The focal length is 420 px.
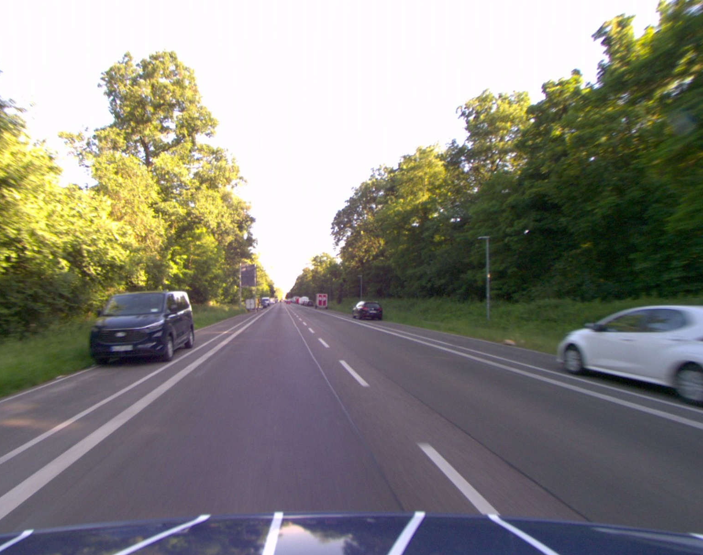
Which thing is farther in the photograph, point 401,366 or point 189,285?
point 189,285

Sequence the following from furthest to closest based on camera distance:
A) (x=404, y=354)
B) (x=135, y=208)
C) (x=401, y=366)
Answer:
1. (x=135, y=208)
2. (x=404, y=354)
3. (x=401, y=366)

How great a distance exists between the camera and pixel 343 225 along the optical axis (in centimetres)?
7234

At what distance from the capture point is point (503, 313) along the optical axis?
25.7m

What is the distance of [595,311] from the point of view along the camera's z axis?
19.8 meters

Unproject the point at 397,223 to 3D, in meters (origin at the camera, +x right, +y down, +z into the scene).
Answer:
(4.25, -5.53, 45.44)

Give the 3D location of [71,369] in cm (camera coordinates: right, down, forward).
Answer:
(-695, 226, 919)

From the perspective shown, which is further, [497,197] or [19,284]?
[497,197]

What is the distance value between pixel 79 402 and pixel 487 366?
29.6 ft

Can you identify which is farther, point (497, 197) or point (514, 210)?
point (497, 197)

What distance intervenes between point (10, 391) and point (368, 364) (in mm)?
7699

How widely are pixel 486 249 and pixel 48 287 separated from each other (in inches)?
1074

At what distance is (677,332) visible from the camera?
24.9 feet

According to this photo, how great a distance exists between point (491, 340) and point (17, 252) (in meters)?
18.1

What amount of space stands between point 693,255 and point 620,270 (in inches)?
129

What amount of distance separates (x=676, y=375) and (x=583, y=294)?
19.7 metres

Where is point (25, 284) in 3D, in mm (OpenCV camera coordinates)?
(-12336, 221, 13885)

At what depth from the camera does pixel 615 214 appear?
23223 mm

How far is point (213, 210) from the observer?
33.4 m

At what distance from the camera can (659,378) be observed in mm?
7488

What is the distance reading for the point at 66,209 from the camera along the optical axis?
641 inches

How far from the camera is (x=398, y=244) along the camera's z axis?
152 ft

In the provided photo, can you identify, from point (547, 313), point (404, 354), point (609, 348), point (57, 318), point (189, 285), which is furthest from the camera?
point (189, 285)
